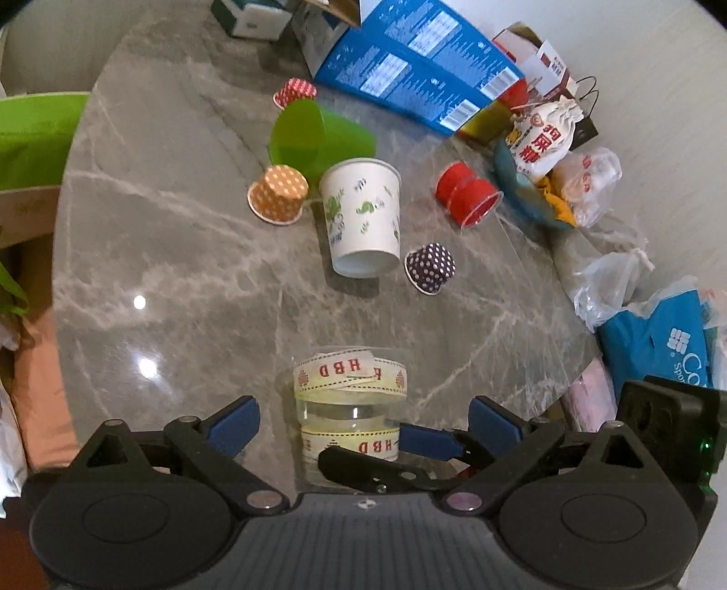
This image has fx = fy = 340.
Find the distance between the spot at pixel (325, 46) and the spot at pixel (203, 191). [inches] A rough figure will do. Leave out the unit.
13
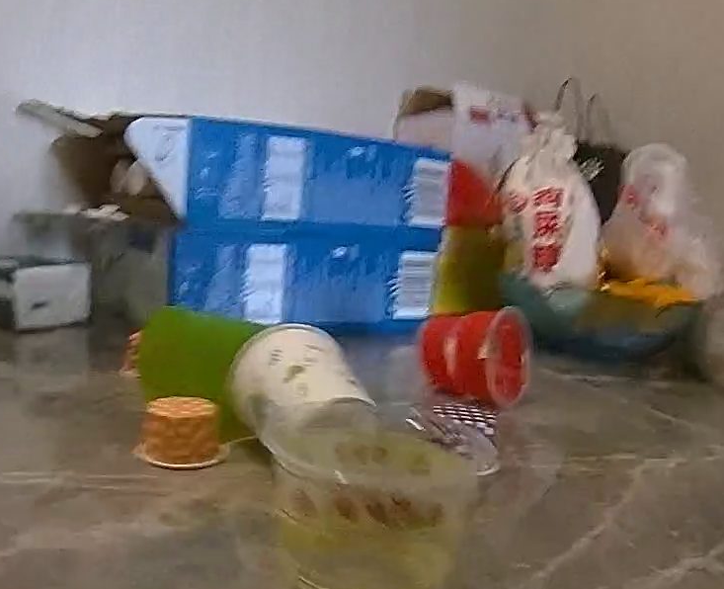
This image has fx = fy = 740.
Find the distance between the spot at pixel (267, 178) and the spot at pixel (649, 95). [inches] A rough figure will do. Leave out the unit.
33
